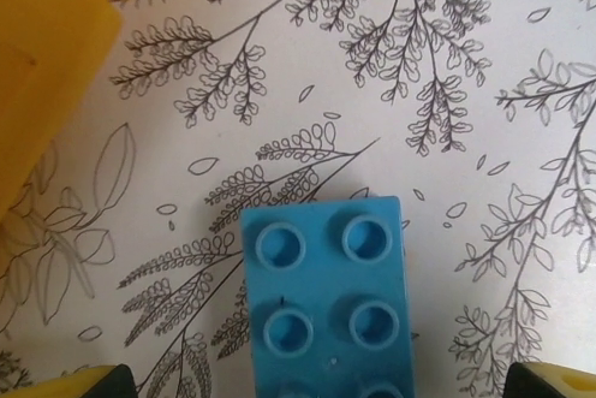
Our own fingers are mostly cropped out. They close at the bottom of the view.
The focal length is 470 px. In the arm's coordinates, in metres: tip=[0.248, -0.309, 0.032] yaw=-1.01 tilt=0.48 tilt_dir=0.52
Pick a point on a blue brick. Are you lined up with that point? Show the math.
Blue brick: pixel (331, 334)
Where the gripper would land: (319, 386)
Gap right in the picture ≈ 0.003 m
Gap up in the picture ≈ 0.011 m
Picture right, in the arm's axes = (cos(yaw), sin(yaw)) = (cos(-1.01), sin(-1.01)) = (0.532, -0.847)
Picture up, in the arm's axes = (-sin(yaw), cos(yaw)) = (0.847, 0.532)
Move = gap right * picture right + gap up * picture up = 0.003 * (0.532, -0.847) + 0.011 * (0.847, 0.532) = (0.011, 0.003) m
Goal = tip + move = (0.248, -0.309) + (0.011, 0.003) = (0.259, -0.306) m
Distance to move = sqrt(0.011^2 + 0.003^2) = 0.011 m
Lined up (within 0.02 m)? 0.011 < 0.02, so yes
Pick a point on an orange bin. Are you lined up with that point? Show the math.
Orange bin: pixel (6, 82)
Where the gripper would land: (319, 386)
Gap right in the picture ≈ -0.049 m
Gap up in the picture ≈ 0.056 m
Picture right, in the arm's axes = (cos(yaw), sin(yaw)) = (cos(-1.01), sin(-1.01)) = (0.532, -0.847)
Picture up, in the arm's axes = (-sin(yaw), cos(yaw)) = (0.847, 0.532)
Move = gap right * picture right + gap up * picture up = -0.049 * (0.532, -0.847) + 0.056 * (0.847, 0.532) = (0.021, 0.071) m
Goal = tip + move = (0.248, -0.309) + (0.021, 0.071) = (0.269, -0.238) m
Distance to move = sqrt(0.021^2 + 0.071^2) = 0.074 m
Lined up (within 0.02 m)? 0.074 >= 0.02, so no
